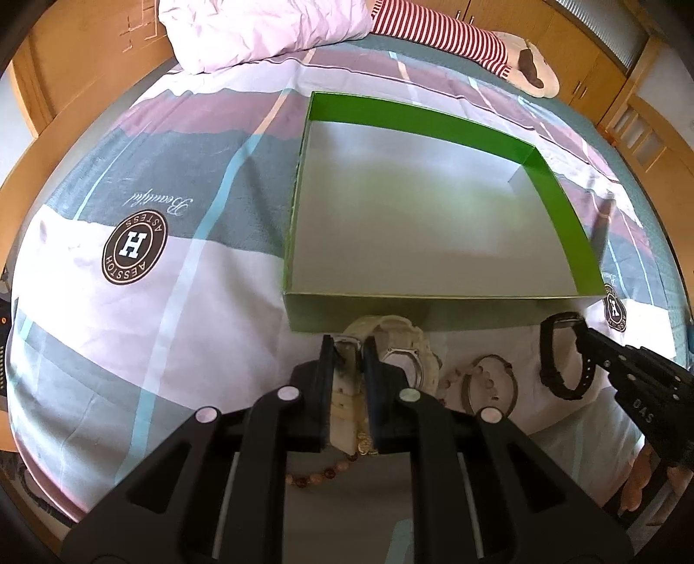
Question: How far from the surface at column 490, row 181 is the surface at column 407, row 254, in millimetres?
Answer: 183 mm

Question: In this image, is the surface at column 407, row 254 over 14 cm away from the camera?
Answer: Yes

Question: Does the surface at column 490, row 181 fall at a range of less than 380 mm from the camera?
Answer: Yes

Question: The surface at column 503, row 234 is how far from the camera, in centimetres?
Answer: 25.5 cm

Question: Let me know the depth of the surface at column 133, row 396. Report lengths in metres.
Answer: 0.137 m

